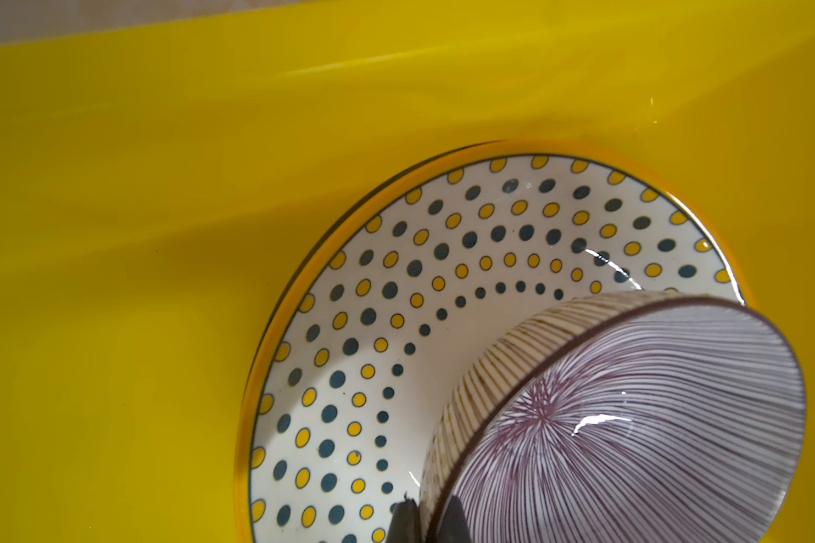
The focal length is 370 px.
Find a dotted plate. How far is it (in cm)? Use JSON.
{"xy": [491, 234], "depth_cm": 14.3}
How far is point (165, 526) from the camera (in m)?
0.153
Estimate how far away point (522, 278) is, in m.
0.154
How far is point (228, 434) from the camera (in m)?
0.156
